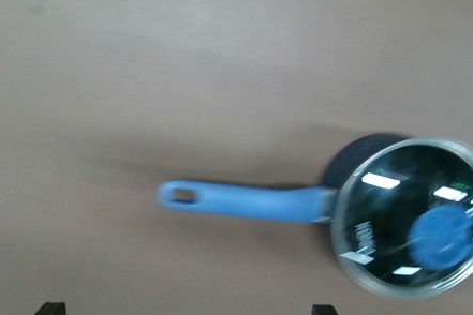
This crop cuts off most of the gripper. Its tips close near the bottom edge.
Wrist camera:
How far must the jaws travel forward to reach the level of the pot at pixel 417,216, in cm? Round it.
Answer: 21 cm
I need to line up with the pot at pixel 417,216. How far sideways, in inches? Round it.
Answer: 8 in right
